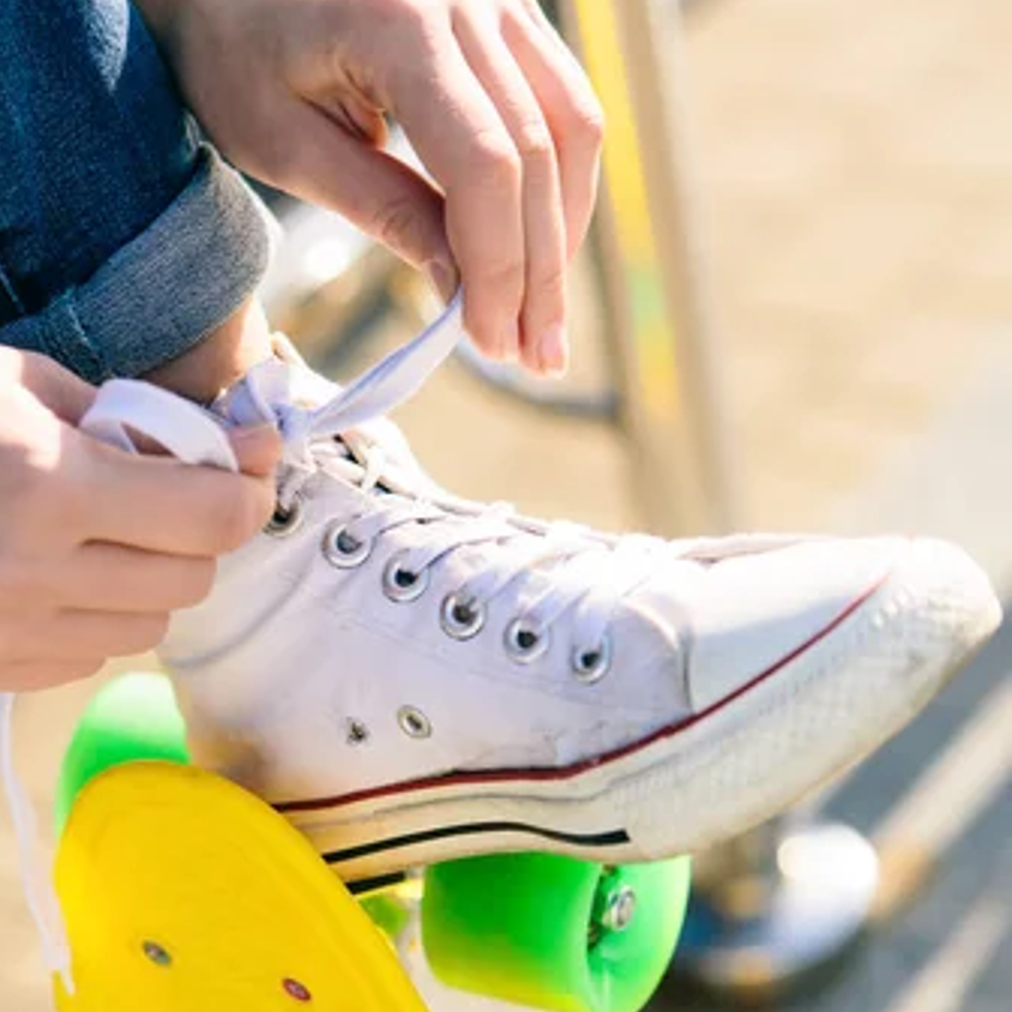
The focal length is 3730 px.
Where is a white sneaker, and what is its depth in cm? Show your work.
Location: (528, 652)
Edge pixels: (185, 615), (917, 706)
Apparent size = √((917 - 185)² + (706 - 615)²) = 738 px
True size ≈ 23.0 cm
Depth = focal length × true size / apparent size = 3730 × 23.0 / 738 = 116.2 cm
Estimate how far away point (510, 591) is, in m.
1.17
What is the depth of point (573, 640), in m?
1.15
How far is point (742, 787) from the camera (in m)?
1.12
